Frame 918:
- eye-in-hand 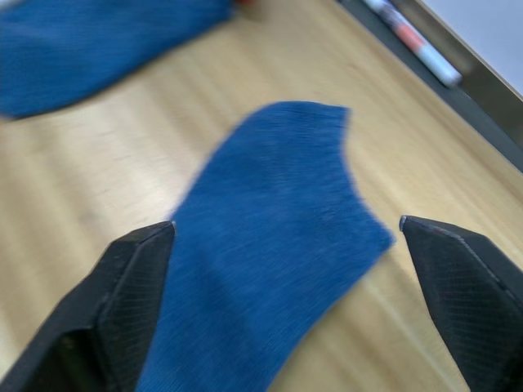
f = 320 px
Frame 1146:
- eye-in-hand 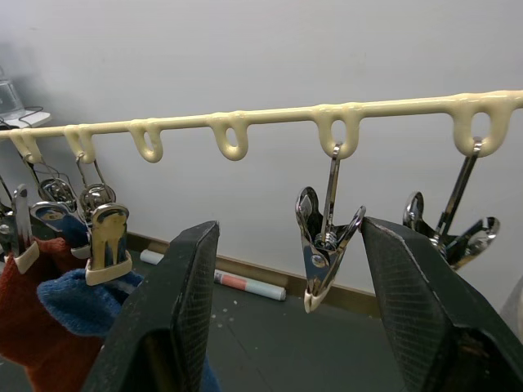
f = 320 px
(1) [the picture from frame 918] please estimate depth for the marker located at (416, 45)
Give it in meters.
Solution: around 1.011 metres
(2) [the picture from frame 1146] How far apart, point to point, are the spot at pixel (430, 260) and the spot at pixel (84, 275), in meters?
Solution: around 0.166 metres
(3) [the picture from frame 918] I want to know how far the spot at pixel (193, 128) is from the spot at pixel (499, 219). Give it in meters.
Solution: around 0.164 metres
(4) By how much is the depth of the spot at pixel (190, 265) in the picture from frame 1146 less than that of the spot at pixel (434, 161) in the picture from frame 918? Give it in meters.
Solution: 0.094 metres
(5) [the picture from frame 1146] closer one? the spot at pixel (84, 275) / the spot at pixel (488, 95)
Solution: the spot at pixel (488, 95)
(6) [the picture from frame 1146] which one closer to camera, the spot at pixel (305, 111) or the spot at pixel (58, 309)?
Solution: the spot at pixel (305, 111)
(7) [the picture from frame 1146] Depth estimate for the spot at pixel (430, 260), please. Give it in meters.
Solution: around 0.073 metres
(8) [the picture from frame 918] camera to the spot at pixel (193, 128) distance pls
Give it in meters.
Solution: around 0.172 metres
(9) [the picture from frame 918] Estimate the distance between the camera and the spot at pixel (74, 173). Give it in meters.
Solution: around 0.160 metres
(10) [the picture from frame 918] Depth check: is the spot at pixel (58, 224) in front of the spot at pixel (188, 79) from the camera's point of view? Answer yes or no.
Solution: yes
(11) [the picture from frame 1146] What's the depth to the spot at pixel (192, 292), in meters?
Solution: around 0.071 metres
